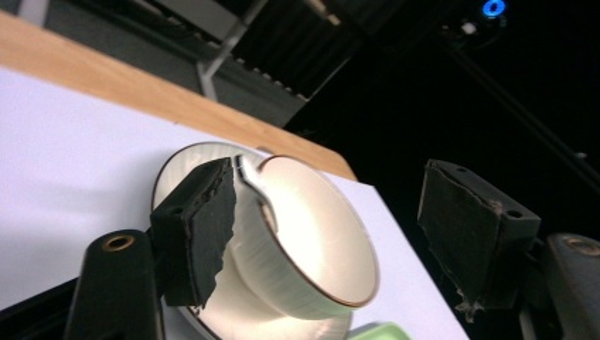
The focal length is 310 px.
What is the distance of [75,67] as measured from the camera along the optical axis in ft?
0.888

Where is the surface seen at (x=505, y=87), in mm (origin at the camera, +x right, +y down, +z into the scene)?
(754, -300, 1105)

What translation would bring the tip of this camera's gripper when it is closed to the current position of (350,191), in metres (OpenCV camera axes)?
(0.072, 0.029, 0.377)

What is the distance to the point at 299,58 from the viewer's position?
92.58 inches

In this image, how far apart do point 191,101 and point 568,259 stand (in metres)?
0.374

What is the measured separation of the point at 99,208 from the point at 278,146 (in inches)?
11.53

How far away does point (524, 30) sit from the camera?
1.133 metres

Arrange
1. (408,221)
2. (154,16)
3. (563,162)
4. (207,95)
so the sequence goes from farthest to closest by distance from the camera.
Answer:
(154,16)
(207,95)
(408,221)
(563,162)

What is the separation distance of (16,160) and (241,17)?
1.571 meters

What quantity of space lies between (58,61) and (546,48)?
139.0 cm

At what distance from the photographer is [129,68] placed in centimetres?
32.3

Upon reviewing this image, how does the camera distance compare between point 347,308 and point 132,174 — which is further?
point 132,174

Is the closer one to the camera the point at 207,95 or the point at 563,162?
the point at 563,162

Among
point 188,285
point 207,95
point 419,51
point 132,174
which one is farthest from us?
point 207,95

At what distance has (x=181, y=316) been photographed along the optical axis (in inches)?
6.86

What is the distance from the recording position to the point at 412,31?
1.278m

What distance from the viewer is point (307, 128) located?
59.47 inches

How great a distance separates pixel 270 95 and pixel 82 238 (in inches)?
84.65

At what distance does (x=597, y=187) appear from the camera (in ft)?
2.878

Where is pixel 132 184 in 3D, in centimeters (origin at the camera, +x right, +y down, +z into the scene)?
(-11.4, 1.0, 20.8)

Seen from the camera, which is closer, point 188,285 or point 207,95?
point 188,285

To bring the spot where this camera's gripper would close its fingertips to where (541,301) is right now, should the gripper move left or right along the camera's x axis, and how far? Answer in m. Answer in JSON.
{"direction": "right", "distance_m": 0.040}

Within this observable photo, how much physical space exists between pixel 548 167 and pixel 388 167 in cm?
52.2

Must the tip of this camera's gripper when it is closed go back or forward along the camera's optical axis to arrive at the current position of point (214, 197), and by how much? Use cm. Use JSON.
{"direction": "back", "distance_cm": 2.9}

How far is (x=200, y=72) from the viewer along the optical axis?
1682 millimetres

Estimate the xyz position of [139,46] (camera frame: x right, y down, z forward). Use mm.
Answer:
(-785, -609, 1500)

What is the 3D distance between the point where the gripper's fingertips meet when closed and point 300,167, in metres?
0.127
